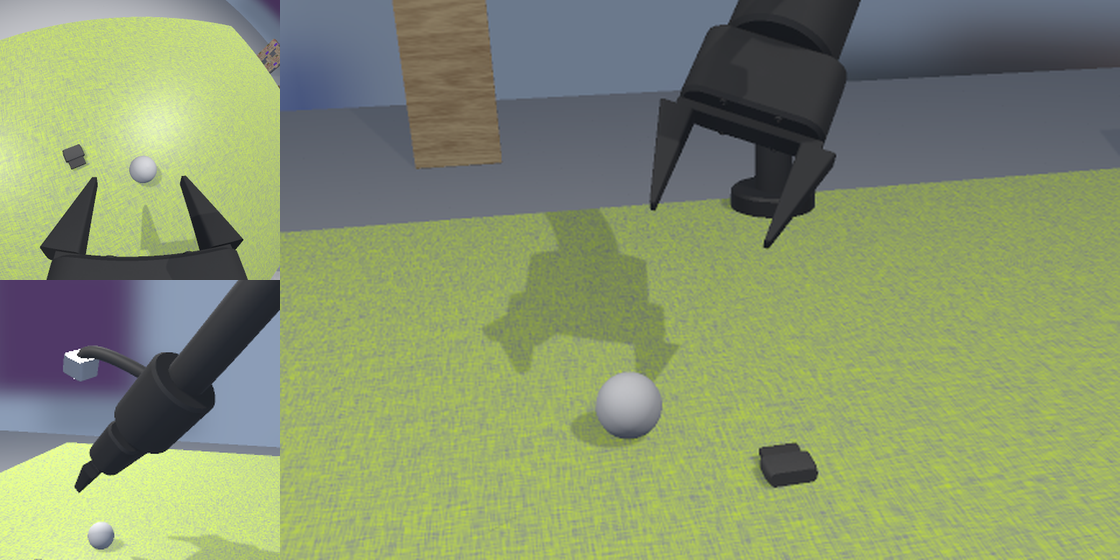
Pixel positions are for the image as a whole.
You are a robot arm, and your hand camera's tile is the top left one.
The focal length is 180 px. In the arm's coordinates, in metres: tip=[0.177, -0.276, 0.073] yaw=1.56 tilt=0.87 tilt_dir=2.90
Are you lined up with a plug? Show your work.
Plug: at (74, 156)
Going straight down, the gripper lands at: (111, 191)
Offset right in the image ≈ -0.055 m
Offset up in the image ≈ 0.045 m
Image right, in the arm's axes = (cos(yaw), sin(yaw)) = (cos(1.56), sin(1.56)) = (0.011, 1.000)
Image up, in the arm's axes = (-sin(yaw), cos(yaw)) = (-1.000, 0.011)
Move = offset right × image right + offset up × image up = -0.055 × (0.011, 1.000) + 0.045 × (-1.000, 0.011) = (-0.046, -0.055) m
New position = tip + move = (0.177, -0.276) + (-0.046, -0.055) = (0.131, -0.331) m
Length of the move = √((-0.046)² + (-0.055)²) = 0.072 m
Lined up (within 0.02 m)? 0.072 ≥ 0.02, so no
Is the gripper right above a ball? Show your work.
Ball: at (143, 169)
Going straight down, the gripper lands at: (111, 191)
Offset right in the image ≈ 0.036 m
Offset up in the image ≈ 0.027 m
Image right, in the arm's axes = (cos(yaw), sin(yaw)) = (cos(1.56), sin(1.56)) = (0.011, 1.000)
Image up, in the arm's axes = (-sin(yaw), cos(yaw)) = (-1.000, 0.011)
Move = offset right × image right + offset up × image up = 0.036 × (0.011, 1.000) + 0.027 × (-1.000, 0.011) = (-0.027, 0.036) m
New position = tip + move = (0.177, -0.276) + (-0.027, 0.036) = (0.150, -0.240) m
Length of the move = √((-0.027)² + 0.036²) = 0.045 m
Lined up (within 0.02 m)? 0.045 ≥ 0.02, so no
